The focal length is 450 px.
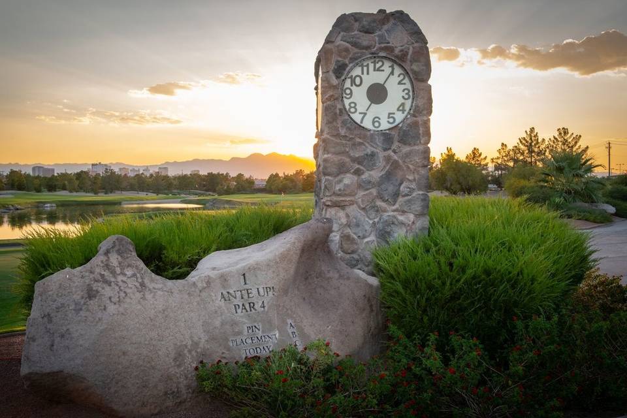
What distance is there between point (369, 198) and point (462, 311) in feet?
7.80

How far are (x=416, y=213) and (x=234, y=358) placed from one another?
3.64 m

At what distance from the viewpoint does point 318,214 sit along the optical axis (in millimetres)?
7301

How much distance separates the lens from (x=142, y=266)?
14.6 ft

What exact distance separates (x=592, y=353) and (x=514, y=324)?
0.89 metres

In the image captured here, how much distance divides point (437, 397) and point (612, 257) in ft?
32.7

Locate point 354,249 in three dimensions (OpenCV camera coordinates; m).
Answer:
(0.63, 0.61, 6.86)

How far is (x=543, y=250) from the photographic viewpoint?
570cm

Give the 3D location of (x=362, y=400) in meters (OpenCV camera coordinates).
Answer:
(0.41, 1.61, 3.76)

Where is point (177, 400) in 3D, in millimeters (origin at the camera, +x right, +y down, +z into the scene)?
(-1259, 1767, 4148)

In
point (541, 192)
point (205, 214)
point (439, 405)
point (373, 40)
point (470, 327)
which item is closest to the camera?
point (439, 405)

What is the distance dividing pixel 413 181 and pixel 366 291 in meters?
2.30

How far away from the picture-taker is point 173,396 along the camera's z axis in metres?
4.14

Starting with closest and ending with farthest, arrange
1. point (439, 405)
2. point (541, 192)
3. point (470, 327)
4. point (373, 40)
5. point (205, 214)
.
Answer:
point (439, 405)
point (470, 327)
point (373, 40)
point (205, 214)
point (541, 192)

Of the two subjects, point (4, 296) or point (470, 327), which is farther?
point (4, 296)

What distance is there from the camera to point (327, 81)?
6711 mm

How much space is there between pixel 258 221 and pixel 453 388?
4.30m

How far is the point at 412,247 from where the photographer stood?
562 cm

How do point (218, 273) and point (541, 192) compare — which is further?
point (541, 192)

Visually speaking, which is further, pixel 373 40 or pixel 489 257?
pixel 373 40

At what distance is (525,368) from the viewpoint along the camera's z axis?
401 centimetres

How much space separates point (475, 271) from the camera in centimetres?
492

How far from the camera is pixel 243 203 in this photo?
9.80 meters
